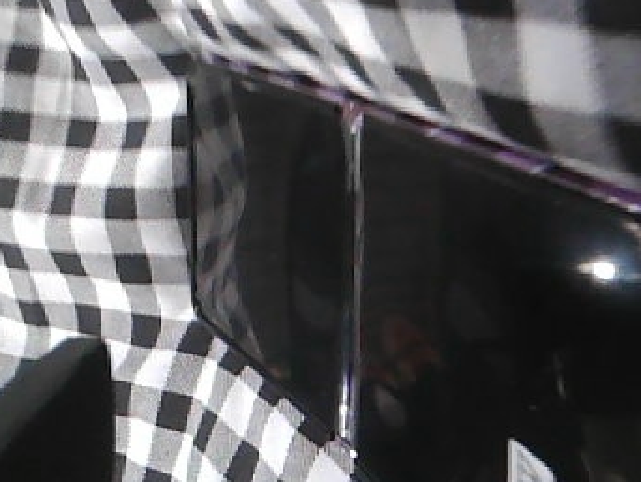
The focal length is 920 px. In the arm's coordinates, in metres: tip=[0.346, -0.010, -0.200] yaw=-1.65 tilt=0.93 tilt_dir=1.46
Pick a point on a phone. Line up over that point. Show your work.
Phone: pixel (497, 370)
Going straight down, the gripper lands at: (527, 355)
Gap right in the image: about -0.007 m
Gap up in the image: about -0.007 m
Image right, in the arm's axes = (cos(yaw), sin(yaw)) = (cos(-1.65), sin(-1.65)) = (-0.079, -0.997)
Image up, in the arm's axes = (-sin(yaw), cos(yaw)) = (0.997, -0.079)
Move = gap right * image right + gap up * image up = -0.007 * (-0.079, -0.997) + (-0.007) * (0.997, -0.079) = (-0.006, 0.008) m
Target = tip + move = (0.346, -0.010) + (-0.006, 0.008) = (0.340, -0.002) m
Length of the move = sqrt((-0.006)^2 + 0.008^2) = 0.010 m
Lined up already (within 0.02 m)? 0.010 < 0.02, so yes
